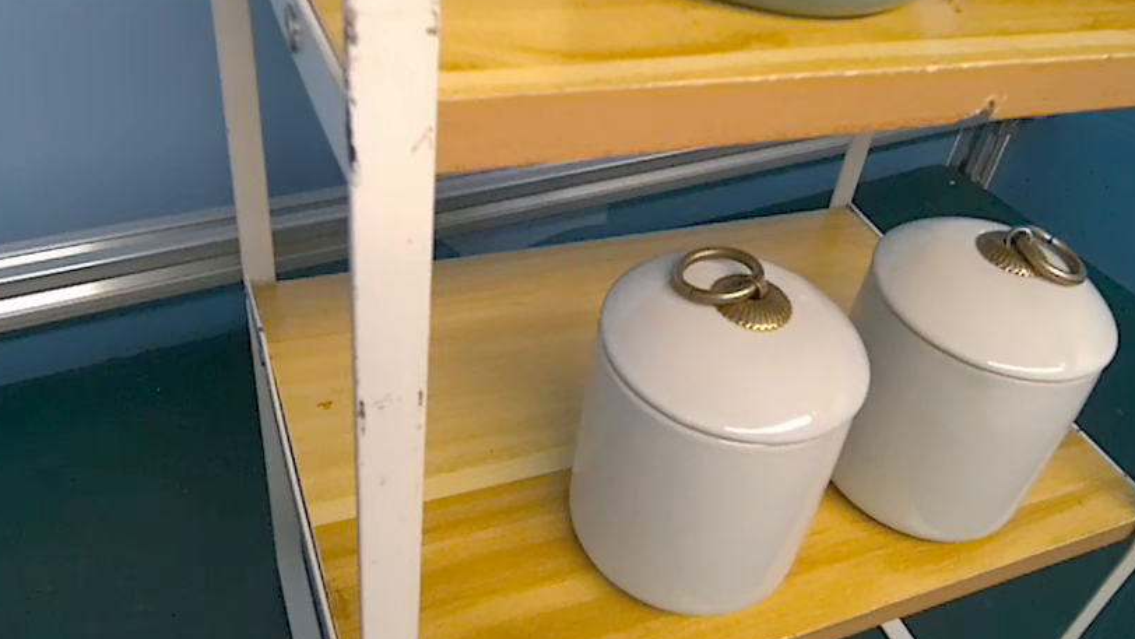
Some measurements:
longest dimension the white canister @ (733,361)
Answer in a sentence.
In the real world, the longest dimension of the white canister @ (733,361) is about 3.7 inches.
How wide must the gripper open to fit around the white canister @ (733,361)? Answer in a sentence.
The white canister @ (733,361) is roughly 2.6 inches across.
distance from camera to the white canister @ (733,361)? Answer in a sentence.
The distance from the camera to the white canister @ (733,361) comes out to 9.2 inches.
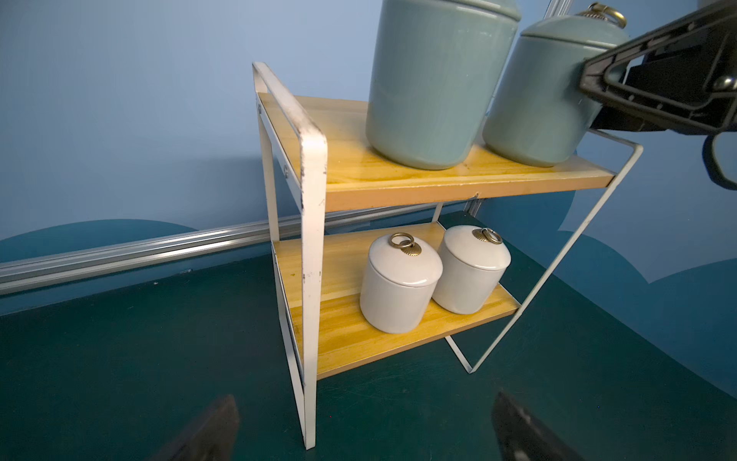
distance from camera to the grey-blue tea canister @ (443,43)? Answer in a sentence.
The distance from the camera to the grey-blue tea canister @ (443,43) comes out to 4.8 inches.
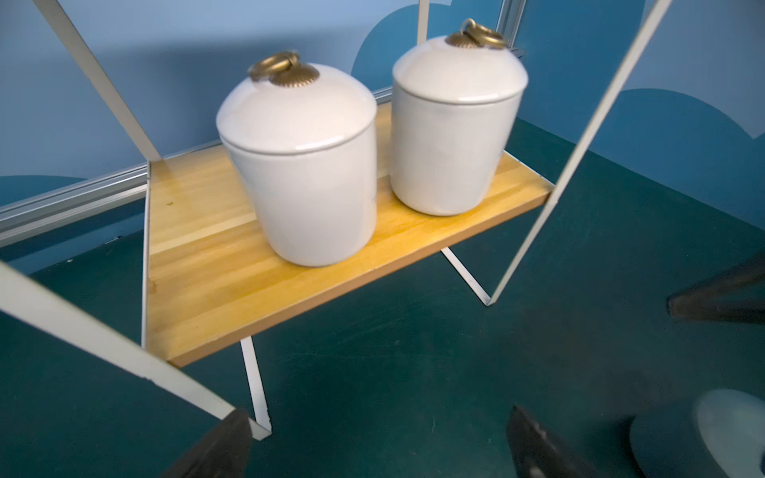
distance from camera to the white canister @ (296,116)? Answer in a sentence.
The distance from the camera to the white canister @ (296,116) comes out to 4.2 inches.
